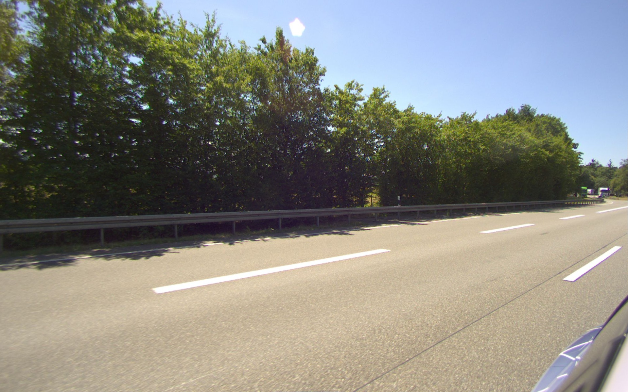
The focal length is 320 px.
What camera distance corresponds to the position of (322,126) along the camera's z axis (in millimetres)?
15921

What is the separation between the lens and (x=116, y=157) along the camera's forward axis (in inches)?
450

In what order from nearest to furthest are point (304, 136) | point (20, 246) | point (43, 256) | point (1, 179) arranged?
point (43, 256)
point (20, 246)
point (1, 179)
point (304, 136)

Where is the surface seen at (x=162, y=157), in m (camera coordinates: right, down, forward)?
(-5.78, -1.33, 12.75)

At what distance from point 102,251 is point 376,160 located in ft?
49.3

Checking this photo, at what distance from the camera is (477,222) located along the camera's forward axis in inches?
607

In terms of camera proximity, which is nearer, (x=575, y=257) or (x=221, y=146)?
(x=575, y=257)

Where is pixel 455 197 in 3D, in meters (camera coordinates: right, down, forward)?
(12.09, 0.39, 26.86)

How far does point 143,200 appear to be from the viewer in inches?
447

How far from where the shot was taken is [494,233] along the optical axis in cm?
1155

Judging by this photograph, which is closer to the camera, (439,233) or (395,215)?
(439,233)

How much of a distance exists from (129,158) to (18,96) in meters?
3.44

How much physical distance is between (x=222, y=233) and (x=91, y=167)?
15.8ft

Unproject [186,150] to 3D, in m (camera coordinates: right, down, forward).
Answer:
(-5.05, -1.67, 13.30)

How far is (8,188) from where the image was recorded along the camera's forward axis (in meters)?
9.59

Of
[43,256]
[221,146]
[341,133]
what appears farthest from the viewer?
[341,133]

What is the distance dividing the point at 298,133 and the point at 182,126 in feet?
16.4

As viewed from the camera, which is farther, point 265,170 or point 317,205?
point 317,205

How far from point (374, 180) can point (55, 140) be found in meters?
15.5

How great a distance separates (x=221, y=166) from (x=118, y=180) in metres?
4.00

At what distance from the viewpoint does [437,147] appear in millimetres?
25718

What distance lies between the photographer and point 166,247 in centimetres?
852

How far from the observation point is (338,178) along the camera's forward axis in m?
17.7
